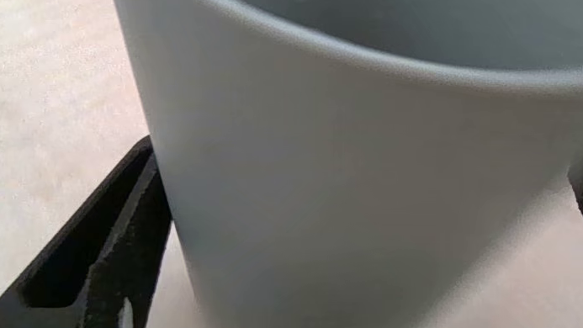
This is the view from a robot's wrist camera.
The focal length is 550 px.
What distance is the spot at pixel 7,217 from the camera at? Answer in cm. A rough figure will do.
Close to 16 centimeters.

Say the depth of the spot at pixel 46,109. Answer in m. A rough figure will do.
Estimated at 0.19 meters.

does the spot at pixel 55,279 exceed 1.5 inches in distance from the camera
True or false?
true

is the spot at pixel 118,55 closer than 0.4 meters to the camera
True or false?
true

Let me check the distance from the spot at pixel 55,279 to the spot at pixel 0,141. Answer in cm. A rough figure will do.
I'd say 10 centimeters.

